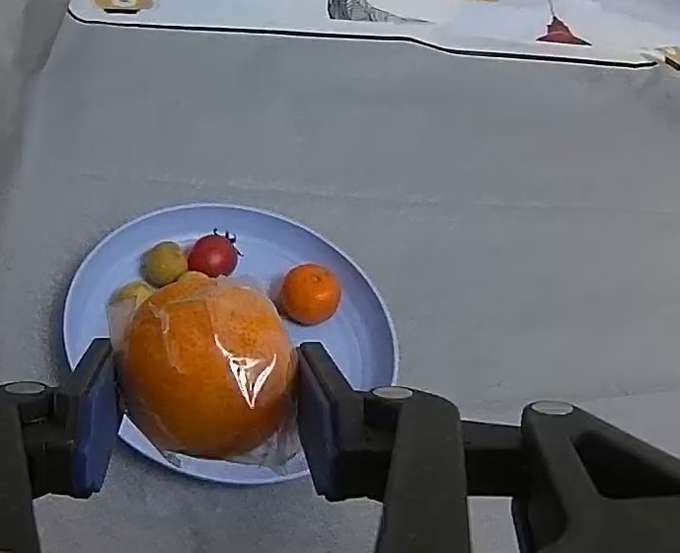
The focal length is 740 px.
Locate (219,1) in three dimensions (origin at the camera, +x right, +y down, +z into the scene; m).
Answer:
(-0.117, -0.275, 0.694)

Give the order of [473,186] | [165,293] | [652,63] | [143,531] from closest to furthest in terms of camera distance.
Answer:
[165,293] → [143,531] → [473,186] → [652,63]

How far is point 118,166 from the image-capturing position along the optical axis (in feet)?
1.697

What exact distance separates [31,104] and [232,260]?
0.683 feet

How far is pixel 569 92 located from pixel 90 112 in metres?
0.489

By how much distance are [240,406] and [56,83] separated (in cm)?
50.4

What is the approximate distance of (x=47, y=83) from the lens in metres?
0.545

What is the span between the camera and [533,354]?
1.688ft

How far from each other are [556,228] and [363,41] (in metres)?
0.268

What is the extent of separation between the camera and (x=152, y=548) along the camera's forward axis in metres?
0.358

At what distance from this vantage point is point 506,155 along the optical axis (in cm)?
64.8

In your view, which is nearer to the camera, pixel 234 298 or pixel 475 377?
pixel 234 298

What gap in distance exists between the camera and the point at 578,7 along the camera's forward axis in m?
0.818

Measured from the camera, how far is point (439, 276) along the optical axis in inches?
21.22

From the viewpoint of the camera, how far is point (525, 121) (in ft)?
2.261

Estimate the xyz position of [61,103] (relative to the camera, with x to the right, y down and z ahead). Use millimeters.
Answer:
(-219, -136, 540)

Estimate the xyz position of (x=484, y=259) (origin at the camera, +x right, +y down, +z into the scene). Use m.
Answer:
(0.111, -0.012, 0.561)

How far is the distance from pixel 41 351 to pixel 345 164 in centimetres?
29.3

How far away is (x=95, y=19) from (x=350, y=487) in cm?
62.7

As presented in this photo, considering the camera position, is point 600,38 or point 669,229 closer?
point 669,229

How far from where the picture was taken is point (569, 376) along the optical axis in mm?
509

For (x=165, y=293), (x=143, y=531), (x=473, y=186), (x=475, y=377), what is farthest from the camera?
(x=473, y=186)

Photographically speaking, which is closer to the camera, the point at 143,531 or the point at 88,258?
the point at 143,531
